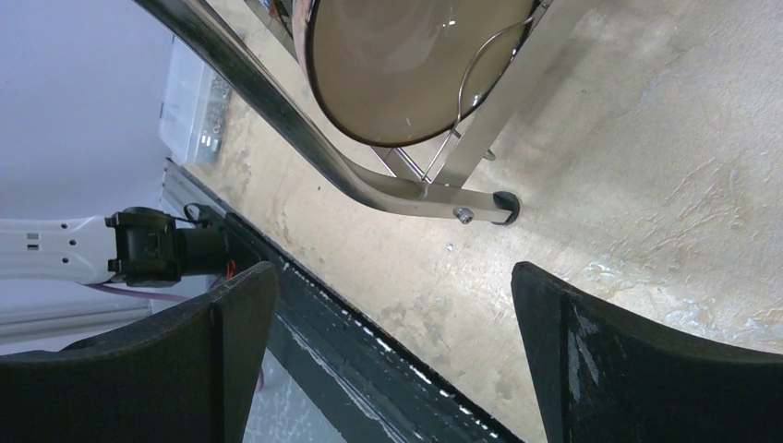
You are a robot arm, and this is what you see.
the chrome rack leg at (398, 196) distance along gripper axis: 44 millimetres
